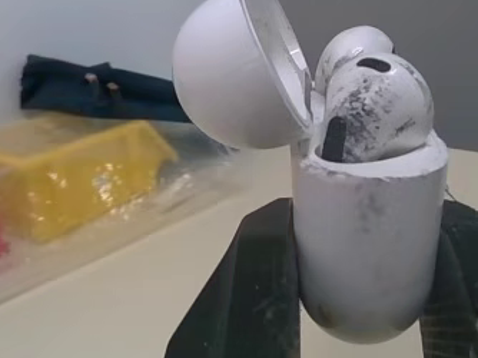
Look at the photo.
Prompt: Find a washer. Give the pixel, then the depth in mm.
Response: not in frame

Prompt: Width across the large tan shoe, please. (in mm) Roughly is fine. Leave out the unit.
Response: large tan shoe not visible

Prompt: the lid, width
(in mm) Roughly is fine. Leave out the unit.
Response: 18

